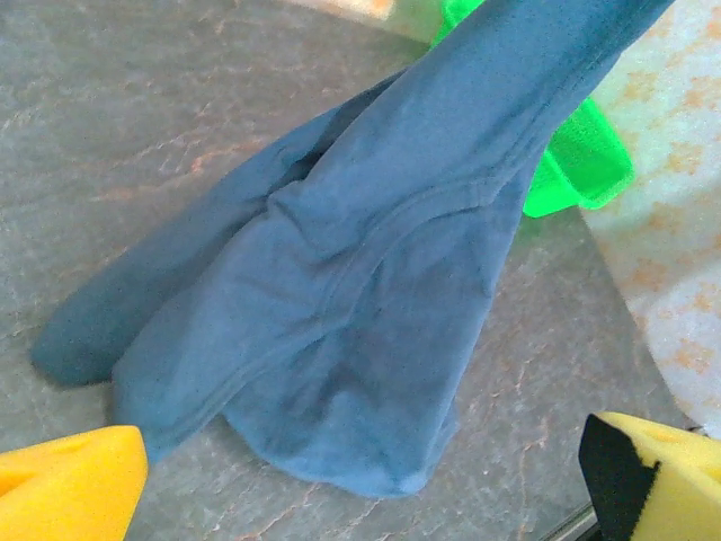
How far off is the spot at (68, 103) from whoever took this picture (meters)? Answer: 0.375 meters
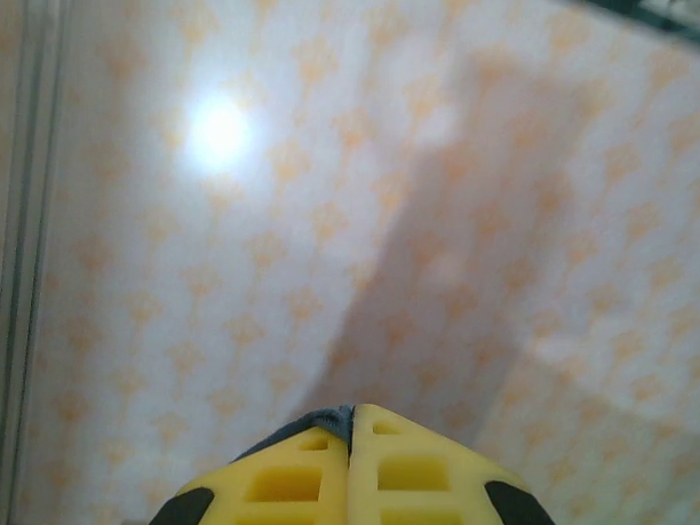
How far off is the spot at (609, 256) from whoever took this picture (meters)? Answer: 0.649 meters
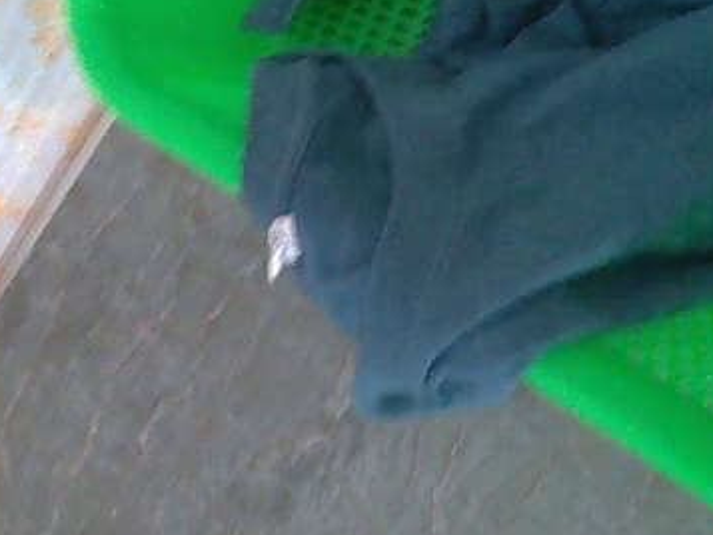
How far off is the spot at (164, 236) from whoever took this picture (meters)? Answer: 0.424 meters
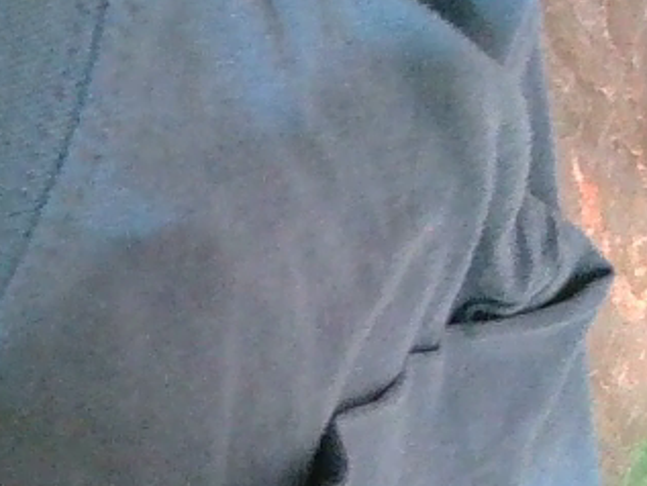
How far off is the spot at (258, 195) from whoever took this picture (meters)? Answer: 0.106 meters
